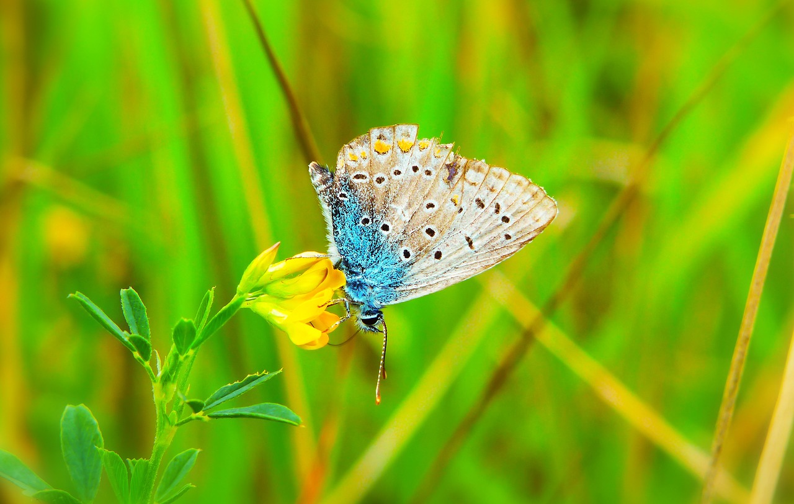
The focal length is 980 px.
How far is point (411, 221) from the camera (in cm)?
7.5
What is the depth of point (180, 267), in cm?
8.6
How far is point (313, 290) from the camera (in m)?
0.06
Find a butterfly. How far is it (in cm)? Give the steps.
Pixel: (419, 220)
Edge pixels: (328, 236), (549, 198)
Span in the image = √((549 - 328)² + (236 - 198)²) = 224 px
Physical span ≈ 1.7 cm
Depth = focal length · physical span / span in the image = 980 · 1.7 / 224 = 7.4 cm
